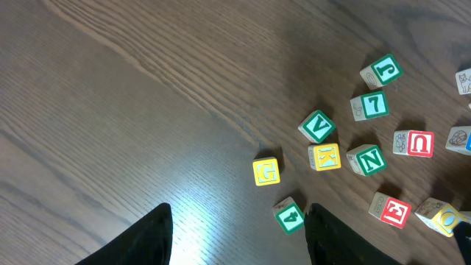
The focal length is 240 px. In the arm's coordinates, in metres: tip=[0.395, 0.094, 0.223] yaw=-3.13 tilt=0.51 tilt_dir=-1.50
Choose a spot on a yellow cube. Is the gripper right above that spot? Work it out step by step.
Yellow cube: pixel (266, 165)
Spot straight below the gripper: (241, 166)
Offset right in the image ≈ 0.030 m
Offset up in the image ≈ 0.004 m
Image right, in the arm's axes = (cos(yaw), sin(yaw)) = (cos(-3.13), sin(-3.13)) = (-1.000, -0.012)
Image up, in the arm's axes = (-sin(yaw), cos(yaw)) = (0.012, -1.000)
Move = offset right × image right + offset up × image up = 0.030 × (-1.000, -0.012) + 0.004 × (0.012, -1.000) = (-0.030, -0.004) m
New position = tip + move = (0.395, 0.094) + (-0.030, -0.004) = (0.365, 0.090) m
Distance to move = √((-0.030)² + (-0.004)²) = 0.030 m
Lined up (within 0.02 m)? 0.030 ≥ 0.02, so no
